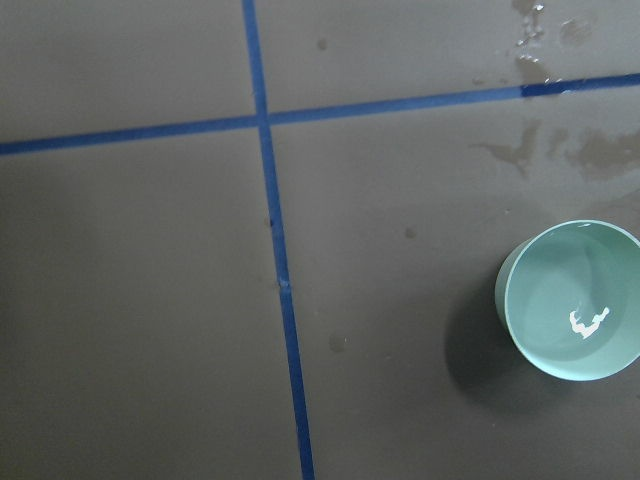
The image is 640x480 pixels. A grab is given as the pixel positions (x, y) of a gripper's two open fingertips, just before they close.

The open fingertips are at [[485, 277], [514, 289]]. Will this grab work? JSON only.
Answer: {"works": true}

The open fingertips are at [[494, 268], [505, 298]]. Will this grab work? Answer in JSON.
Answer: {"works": false, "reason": "too_narrow"}

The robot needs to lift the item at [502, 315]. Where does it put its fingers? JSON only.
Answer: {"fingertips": [[481, 296], [513, 297]]}

